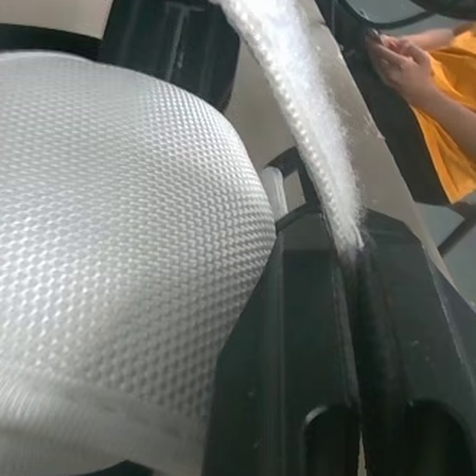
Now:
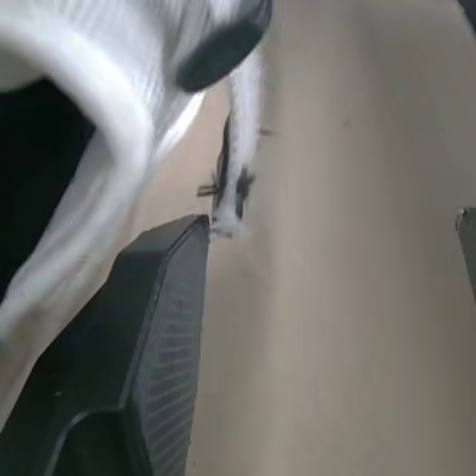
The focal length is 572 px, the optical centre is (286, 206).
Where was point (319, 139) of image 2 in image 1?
hidden
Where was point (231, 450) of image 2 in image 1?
out of view
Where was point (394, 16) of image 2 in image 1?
hidden
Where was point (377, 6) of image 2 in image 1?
hidden
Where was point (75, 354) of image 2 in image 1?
on the gripper
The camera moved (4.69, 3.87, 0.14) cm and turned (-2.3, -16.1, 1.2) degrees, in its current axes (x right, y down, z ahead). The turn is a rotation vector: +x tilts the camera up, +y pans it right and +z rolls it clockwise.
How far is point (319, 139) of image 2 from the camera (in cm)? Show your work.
In image 1: hidden, so can't triangulate
Depth by eye ≈ 18.2 cm
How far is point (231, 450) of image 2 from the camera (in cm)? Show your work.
In image 1: out of view, so can't triangulate
Depth by eye ≈ 11.4 cm
